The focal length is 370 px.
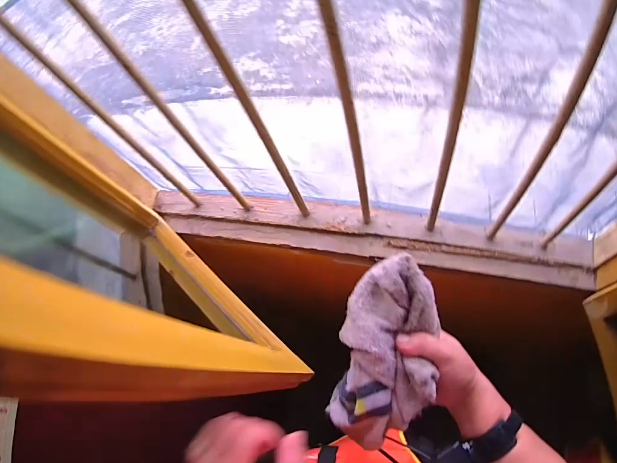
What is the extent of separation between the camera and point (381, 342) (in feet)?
1.100

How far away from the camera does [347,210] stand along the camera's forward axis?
645 millimetres

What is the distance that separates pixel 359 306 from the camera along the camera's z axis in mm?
354

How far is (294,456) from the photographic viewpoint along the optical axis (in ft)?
0.784

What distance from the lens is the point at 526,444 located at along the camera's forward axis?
29.9cm

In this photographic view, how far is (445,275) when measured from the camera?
0.619 meters

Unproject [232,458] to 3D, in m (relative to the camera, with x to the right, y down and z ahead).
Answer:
(-0.049, 0.157, 0.220)

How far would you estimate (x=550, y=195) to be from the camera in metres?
0.438

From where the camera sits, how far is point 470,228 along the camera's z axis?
1.947 ft

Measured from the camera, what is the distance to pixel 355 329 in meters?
0.350
